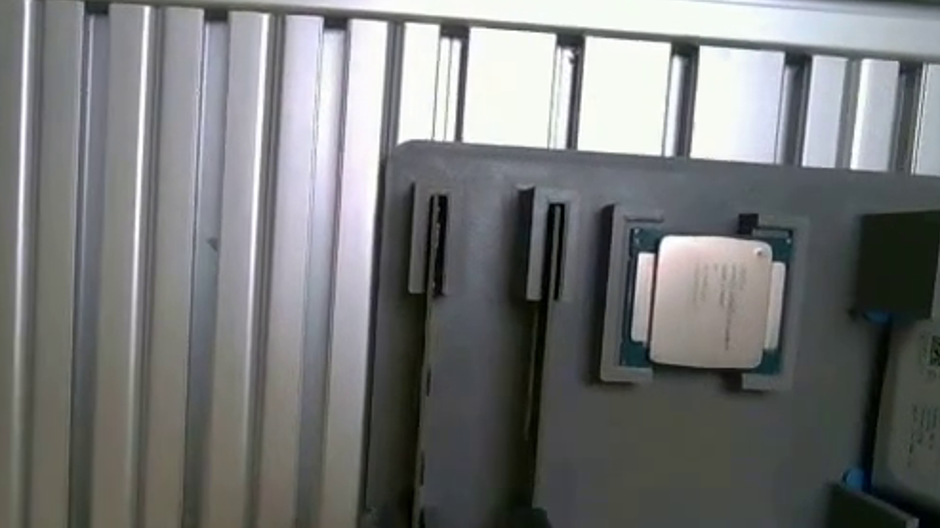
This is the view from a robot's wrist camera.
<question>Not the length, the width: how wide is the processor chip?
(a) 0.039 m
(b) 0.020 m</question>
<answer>(a) 0.039 m</answer>
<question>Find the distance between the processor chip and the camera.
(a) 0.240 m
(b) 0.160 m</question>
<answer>(a) 0.240 m</answer>
